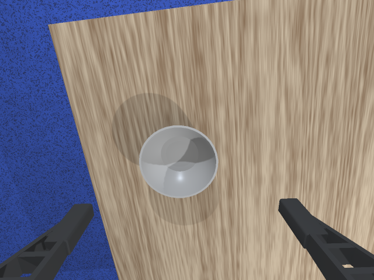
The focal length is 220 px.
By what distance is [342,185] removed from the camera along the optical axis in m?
0.37

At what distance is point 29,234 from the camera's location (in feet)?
3.84

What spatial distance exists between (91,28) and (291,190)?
40.6cm

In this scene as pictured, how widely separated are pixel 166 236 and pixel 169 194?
123 mm

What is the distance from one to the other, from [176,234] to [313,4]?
1.397 ft

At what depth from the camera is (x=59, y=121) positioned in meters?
0.97

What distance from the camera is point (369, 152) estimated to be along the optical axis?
1.162 feet

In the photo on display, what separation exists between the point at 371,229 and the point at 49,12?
3.895 ft

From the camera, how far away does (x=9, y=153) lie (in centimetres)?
102.6

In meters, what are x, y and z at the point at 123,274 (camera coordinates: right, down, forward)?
(-0.129, 0.275, 0.441)

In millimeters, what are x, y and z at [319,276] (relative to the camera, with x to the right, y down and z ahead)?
(267, 276, 437)

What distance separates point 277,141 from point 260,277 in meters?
0.29

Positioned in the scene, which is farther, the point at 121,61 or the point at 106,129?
the point at 106,129

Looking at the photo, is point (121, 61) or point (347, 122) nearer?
point (121, 61)

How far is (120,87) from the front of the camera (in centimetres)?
32.7

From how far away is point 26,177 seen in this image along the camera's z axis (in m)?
1.06

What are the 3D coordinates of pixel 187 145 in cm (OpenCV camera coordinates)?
(0.0, 0.9, 35.0)

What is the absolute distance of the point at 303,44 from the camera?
306mm

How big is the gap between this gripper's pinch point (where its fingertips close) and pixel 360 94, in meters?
0.35

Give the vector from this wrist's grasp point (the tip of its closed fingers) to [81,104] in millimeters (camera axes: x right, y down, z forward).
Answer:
(-163, -92, 216)

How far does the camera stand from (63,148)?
1014 mm

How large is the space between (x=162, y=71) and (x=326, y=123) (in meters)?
0.27

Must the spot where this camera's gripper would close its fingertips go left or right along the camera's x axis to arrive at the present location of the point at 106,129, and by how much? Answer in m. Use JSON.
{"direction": "left", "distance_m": 0.130}
